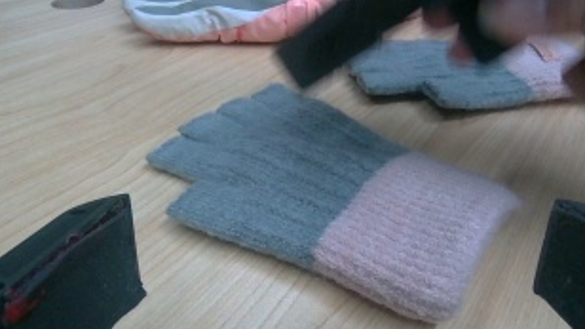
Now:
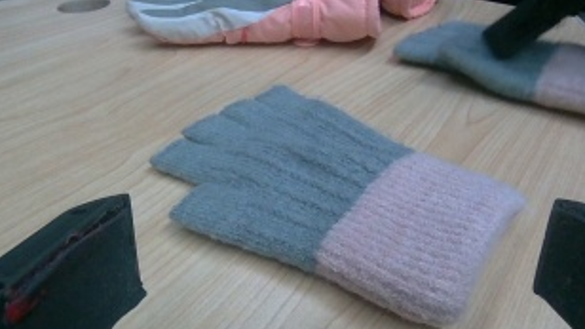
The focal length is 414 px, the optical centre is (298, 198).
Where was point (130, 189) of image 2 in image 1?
[127, 185]
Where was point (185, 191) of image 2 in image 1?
[182, 187]
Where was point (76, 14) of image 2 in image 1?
[71, 10]
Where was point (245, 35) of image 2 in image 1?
[241, 34]
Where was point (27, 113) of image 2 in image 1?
[21, 109]
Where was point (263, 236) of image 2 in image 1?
[260, 233]
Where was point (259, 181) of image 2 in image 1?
[256, 179]
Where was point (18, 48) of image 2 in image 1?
[11, 44]
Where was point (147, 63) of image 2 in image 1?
[142, 60]
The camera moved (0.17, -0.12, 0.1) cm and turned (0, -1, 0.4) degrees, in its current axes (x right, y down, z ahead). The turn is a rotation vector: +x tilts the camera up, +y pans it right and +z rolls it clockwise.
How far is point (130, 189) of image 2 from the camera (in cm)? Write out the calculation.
Same point in image 1: (127, 185)
Lens distortion: small
Without the rotation = (127, 185) rotated by (0, 1, -0.4) degrees = (135, 186)
Parallax in x = 135 - 130 = 5 px, too small to triangulate
Estimated depth ≈ 19.5 cm
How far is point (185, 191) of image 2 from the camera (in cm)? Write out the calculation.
Same point in image 1: (182, 187)
Lens distortion: small
Without the rotation = (182, 187) rotated by (0, 1, -0.4) degrees = (190, 188)
Parallax in x = 190 - 185 = 5 px, too small to triangulate
Estimated depth ≈ 19.4 cm
